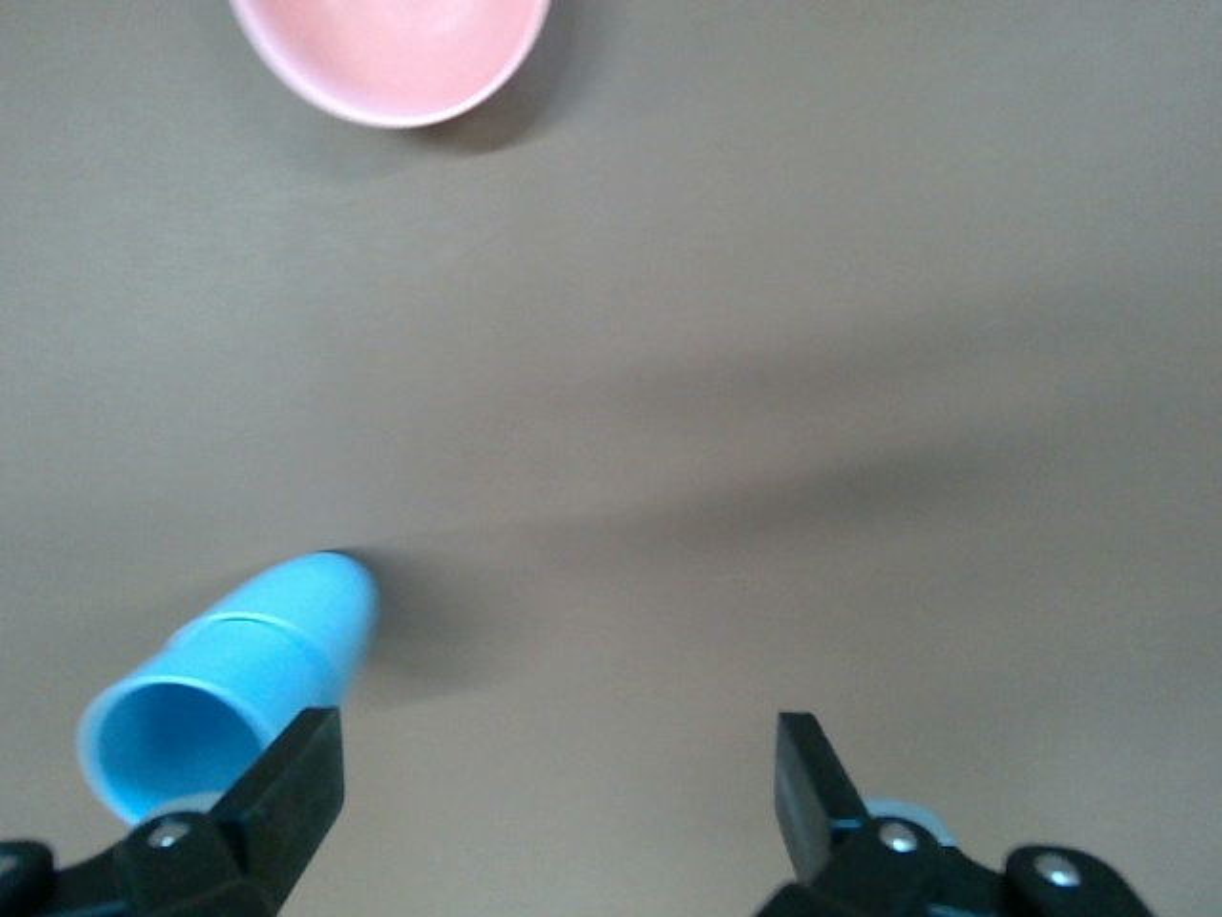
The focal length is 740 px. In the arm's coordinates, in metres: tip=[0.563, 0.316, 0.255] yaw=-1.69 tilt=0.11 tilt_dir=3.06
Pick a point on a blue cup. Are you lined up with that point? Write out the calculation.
Blue cup: pixel (176, 730)
Going straight down, the gripper lands at: (589, 466)
Error right in the image ≈ -0.177 m
Error up in the image ≈ -0.086 m
Image right, in the arm's axes = (cos(yaw), sin(yaw)) = (cos(-1.69), sin(-1.69)) = (-0.119, -0.993)
Image up, in the arm's axes = (-sin(yaw), cos(yaw)) = (0.993, -0.119)
Move = error right × image right + error up × image up = -0.177 × (-0.119, -0.993) + (-0.086) × (0.993, -0.119) = (-0.064, 0.186) m
New position = tip + move = (0.563, 0.316) + (-0.064, 0.186) = (0.499, 0.502) m
Length of the move = √((-0.064)² + 0.186²) = 0.197 m
Lined up (within 0.02 m)? 0.197 ≥ 0.02, so no
